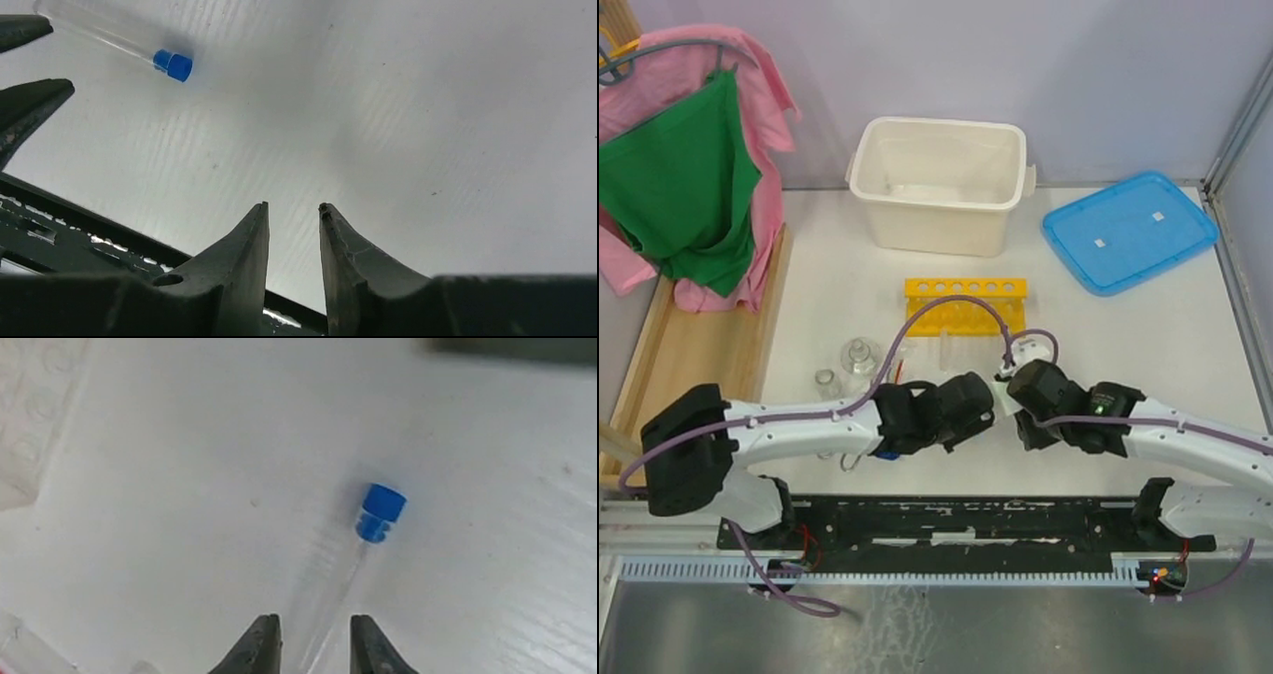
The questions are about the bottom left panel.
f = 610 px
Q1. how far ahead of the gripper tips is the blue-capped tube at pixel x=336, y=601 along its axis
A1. 0.037 m.

